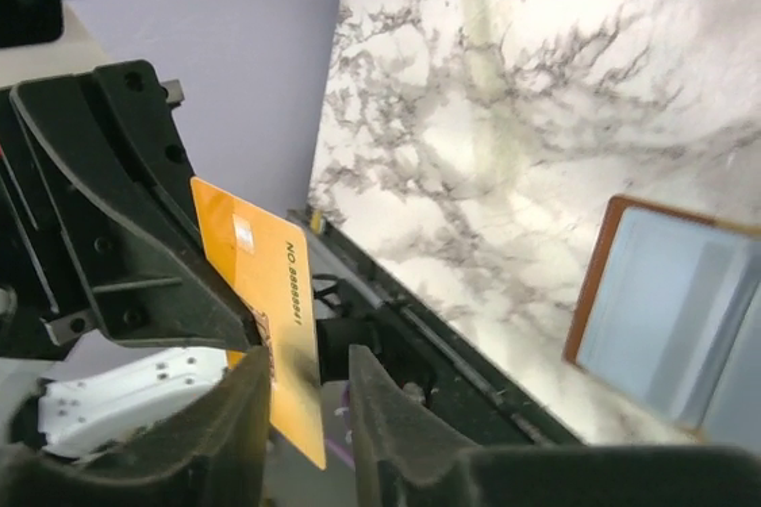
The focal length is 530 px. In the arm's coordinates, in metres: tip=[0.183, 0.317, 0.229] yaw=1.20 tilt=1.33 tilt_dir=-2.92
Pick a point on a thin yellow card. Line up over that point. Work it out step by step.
Thin yellow card: pixel (254, 248)
Where the gripper would land: (310, 355)
Error right in the image ≈ 0.003 m
Error up in the image ≈ 0.029 m
Image right, in the arm's axes = (cos(yaw), sin(yaw)) = (cos(1.20), sin(1.20)) = (0.362, 0.932)
Image up, in the arm's axes = (-sin(yaw), cos(yaw)) = (-0.932, 0.362)
Move = error right × image right + error up × image up = 0.003 × (0.362, 0.932) + 0.029 × (-0.932, 0.362) = (-0.026, 0.013) m
New position = tip + move = (0.183, 0.317) + (-0.026, 0.013) = (0.157, 0.330) m
Length of the move = √((-0.026)² + 0.013²) = 0.029 m
Already lined up (within 0.02 m)? 0.029 ≥ 0.02, so no
